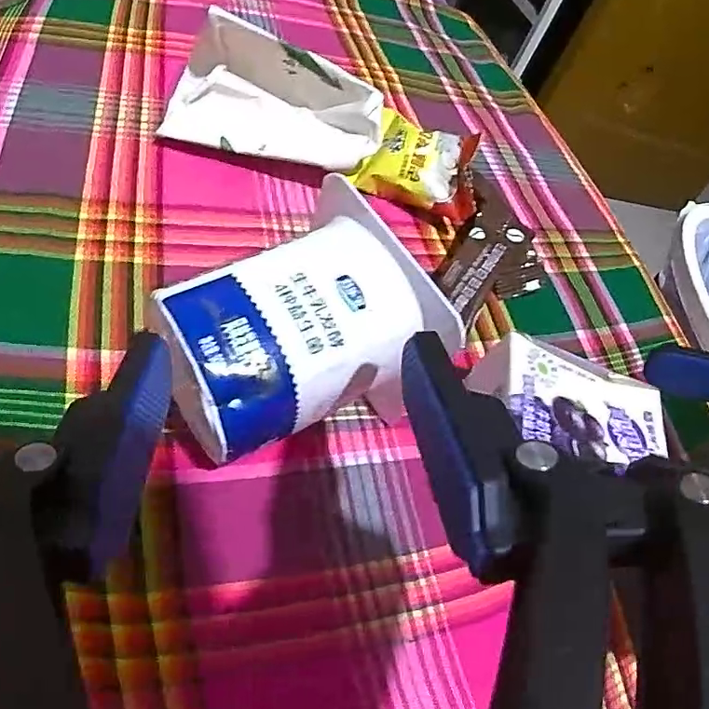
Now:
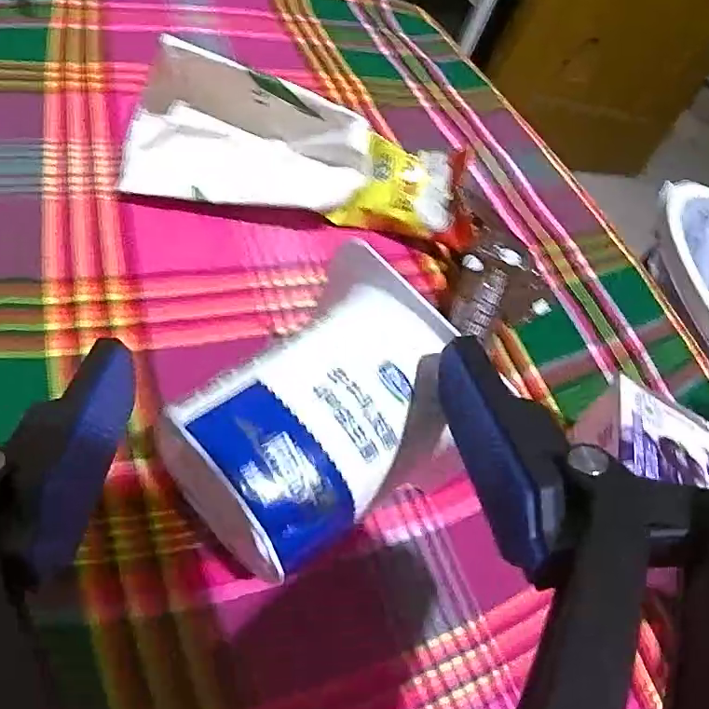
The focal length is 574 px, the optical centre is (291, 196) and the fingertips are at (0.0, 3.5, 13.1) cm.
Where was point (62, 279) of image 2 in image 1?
[98, 200]
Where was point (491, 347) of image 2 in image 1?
[476, 313]
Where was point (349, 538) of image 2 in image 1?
[299, 443]
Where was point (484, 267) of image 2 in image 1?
[484, 238]
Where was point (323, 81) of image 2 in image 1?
[359, 68]
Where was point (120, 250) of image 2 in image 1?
[152, 183]
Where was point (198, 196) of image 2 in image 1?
[225, 145]
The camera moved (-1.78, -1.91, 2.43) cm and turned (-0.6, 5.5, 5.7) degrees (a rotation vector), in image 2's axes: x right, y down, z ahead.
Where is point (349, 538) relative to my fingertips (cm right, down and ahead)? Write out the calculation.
In image 1: (299, 443)
Lens distortion: too large to triangulate
Depth ≈ 13.6 cm
Right of the camera ≈ 1.6 cm
Down from the camera ≈ 9.3 cm
Offset = (right, down, depth) - fingertips = (1.6, 9.3, 13.6) - (0.0, 3.5, 13.1) = (1.6, 5.8, 0.5) cm
Between the fingers? no
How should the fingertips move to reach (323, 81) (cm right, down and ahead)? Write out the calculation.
In image 1: (359, 68)
Lens distortion: small
With the camera's turn undone = (359, 68) rotated by (0.6, -5.5, -5.7) degrees = (291, 59)
Parallax in x = 291 - 323 = -32 px
Pixels from centre = 291 - 291 = 0 px
Depth = (focal length × move right - pixels from centre × move ahead) / parallax = (574 × (-1.78) - 0 × 2.43) / (-32) = (-1021.72 - 0) / (-32) = -1021.72 / (-32) = 31.9 cm
Right of the camera = (x - centre x) × depth / focal length = (323 - 291) × 31.9 / 574 = 1.8 cm
Down from the camera = (y - centre y) × depth / focal length = (81 - 196) × 31.9 / 574 = -6.4 cm
Offset = (right, down, depth) - fingertips = (1.8, -6.4, 31.9) - (0.0, 3.5, 13.1) = (1.8, -9.9, 18.8) cm
Between the fingers? no
